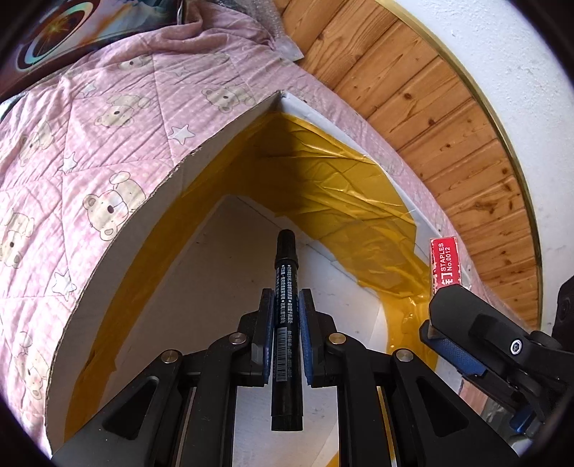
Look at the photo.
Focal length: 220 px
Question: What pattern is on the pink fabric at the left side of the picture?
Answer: It has a print of teddy bears and stars.

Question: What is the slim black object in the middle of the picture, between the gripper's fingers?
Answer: A black pen

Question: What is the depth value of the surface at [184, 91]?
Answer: 8.2in from the camera.

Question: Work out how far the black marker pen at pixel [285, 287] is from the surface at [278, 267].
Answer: ~0.6in

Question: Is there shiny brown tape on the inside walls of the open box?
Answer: Yes, shiny brown tape lines parts of the inside walls of the box.

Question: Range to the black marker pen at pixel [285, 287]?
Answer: Around 4.6in.

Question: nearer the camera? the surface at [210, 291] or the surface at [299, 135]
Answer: The surface at [299, 135], I think.

